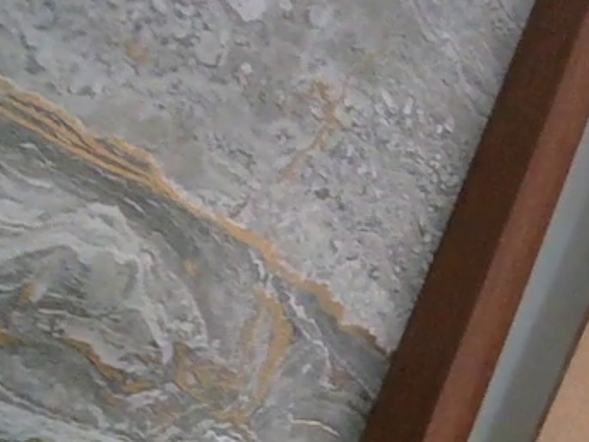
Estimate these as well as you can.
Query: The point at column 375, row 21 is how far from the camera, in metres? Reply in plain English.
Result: Looking through the camera, the point at column 375, row 21 is about 0.135 metres away.
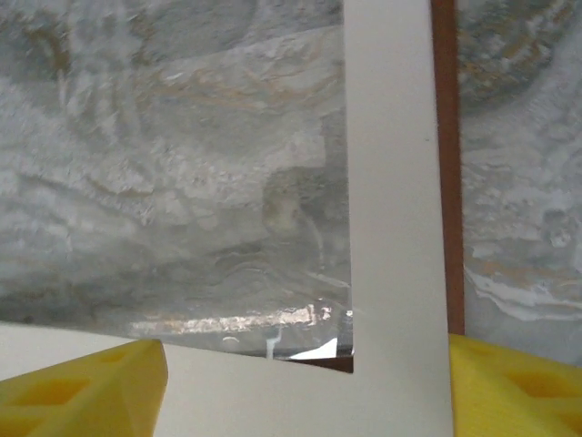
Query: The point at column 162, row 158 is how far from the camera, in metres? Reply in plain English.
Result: Looking through the camera, the point at column 162, row 158 is about 0.193 metres away.
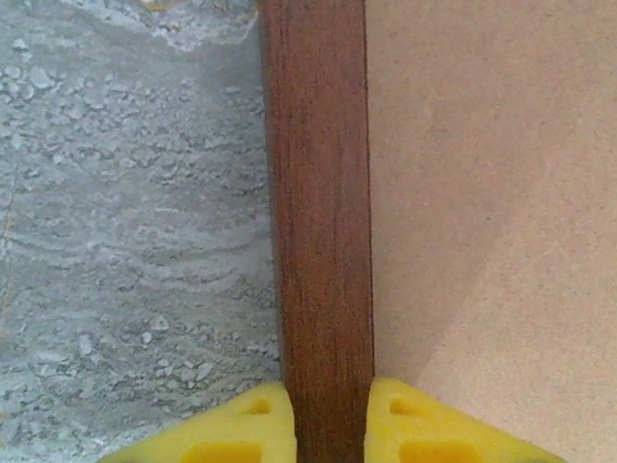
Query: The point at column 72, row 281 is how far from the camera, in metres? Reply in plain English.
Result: Looking through the camera, the point at column 72, row 281 is about 0.091 metres away.
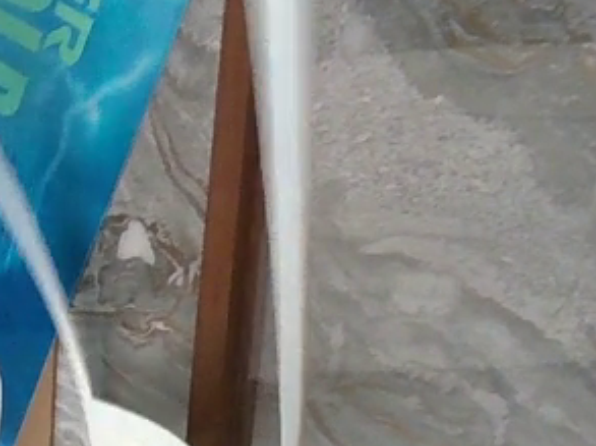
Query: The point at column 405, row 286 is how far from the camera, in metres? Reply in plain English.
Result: Looking through the camera, the point at column 405, row 286 is about 0.273 metres away.
